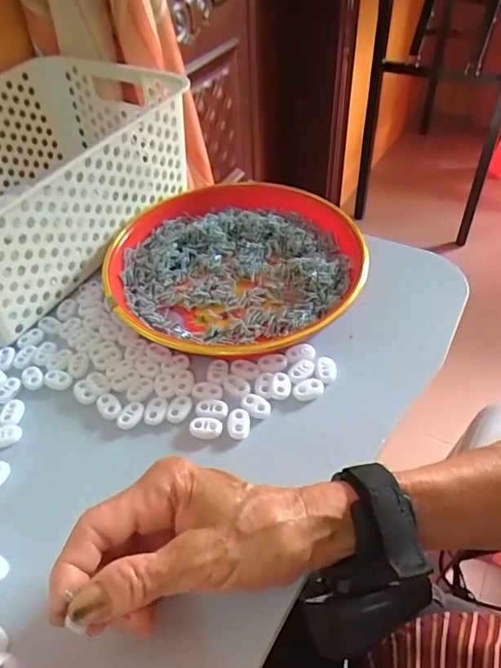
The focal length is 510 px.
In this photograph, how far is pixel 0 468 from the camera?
1.074 feet

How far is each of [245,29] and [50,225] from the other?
1270mm

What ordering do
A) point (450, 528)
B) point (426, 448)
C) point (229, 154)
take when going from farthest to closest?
point (229, 154)
point (426, 448)
point (450, 528)

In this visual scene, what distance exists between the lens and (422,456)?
111.4cm

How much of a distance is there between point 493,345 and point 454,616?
4.424 feet

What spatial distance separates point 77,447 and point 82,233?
18.5 cm

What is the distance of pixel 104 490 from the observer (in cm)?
32.2

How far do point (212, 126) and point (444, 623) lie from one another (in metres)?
1.11

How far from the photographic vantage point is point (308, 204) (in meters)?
0.49

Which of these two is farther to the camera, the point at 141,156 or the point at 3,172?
the point at 3,172

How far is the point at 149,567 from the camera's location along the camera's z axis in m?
0.22

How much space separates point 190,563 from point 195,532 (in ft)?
0.04

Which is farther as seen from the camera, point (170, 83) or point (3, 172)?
point (3, 172)

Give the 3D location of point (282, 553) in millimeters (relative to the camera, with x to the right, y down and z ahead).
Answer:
(15, 101, 233)

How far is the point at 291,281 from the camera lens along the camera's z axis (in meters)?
0.43

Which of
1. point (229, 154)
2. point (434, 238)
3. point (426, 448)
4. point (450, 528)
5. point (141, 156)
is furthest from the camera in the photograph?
point (434, 238)

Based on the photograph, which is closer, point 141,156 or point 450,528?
point 450,528

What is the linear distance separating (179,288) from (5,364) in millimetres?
149

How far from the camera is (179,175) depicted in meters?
0.52

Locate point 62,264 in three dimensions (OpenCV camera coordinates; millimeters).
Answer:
(-157, -57, 422)

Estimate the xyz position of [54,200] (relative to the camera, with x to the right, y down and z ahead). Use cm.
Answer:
(-14.9, -10.1, 38.6)

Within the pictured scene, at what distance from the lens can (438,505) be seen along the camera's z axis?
0.27m

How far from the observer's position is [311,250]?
1.474 feet
